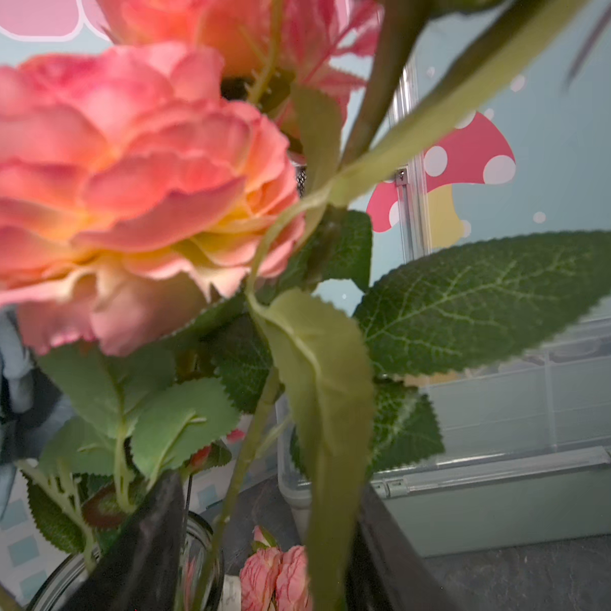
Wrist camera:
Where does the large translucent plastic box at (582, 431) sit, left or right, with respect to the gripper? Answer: I'm going with right.
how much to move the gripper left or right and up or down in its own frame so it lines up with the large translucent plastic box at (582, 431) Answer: It's 0.308 metres right and 0.163 metres down in the gripper's frame.
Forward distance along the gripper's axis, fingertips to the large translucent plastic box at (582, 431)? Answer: 0.170 metres forward.
